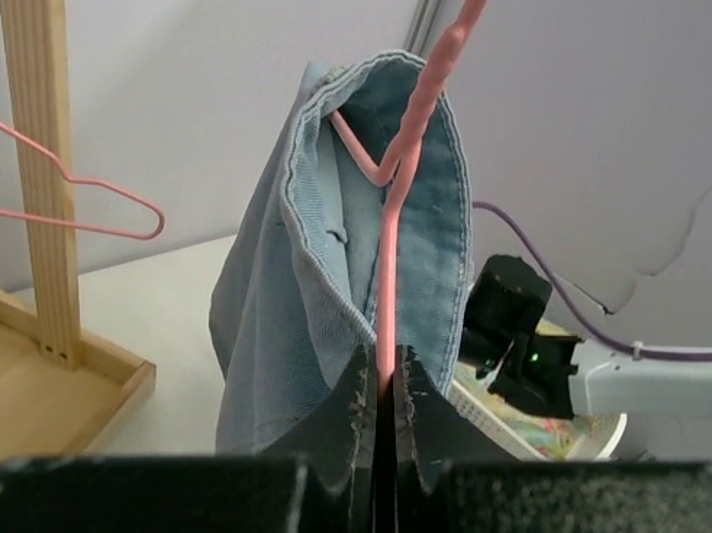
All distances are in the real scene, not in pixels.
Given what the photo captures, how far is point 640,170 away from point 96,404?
80.5 cm

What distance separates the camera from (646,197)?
2.672 feet

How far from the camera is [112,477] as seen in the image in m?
0.034

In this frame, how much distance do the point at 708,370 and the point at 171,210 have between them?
76.6 centimetres

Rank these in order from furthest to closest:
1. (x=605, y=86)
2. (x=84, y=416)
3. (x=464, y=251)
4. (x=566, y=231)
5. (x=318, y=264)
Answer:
1. (x=566, y=231)
2. (x=605, y=86)
3. (x=84, y=416)
4. (x=464, y=251)
5. (x=318, y=264)

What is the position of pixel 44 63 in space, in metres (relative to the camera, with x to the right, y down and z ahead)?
(-0.258, -0.169, 0.490)

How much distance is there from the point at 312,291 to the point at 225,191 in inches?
32.41

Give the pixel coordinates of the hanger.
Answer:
(389, 283)

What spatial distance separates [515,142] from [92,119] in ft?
2.104

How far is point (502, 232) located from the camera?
1.018m

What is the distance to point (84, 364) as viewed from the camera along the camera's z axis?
2.413ft

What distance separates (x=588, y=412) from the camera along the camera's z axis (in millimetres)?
512

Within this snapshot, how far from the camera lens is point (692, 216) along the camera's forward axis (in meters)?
0.771

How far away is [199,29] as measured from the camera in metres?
0.754

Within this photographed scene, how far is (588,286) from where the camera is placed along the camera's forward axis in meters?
0.919

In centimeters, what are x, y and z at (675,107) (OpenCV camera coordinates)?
(43.9, -21.9, 75.4)

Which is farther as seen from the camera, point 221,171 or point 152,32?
point 221,171

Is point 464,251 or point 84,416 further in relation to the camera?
point 84,416
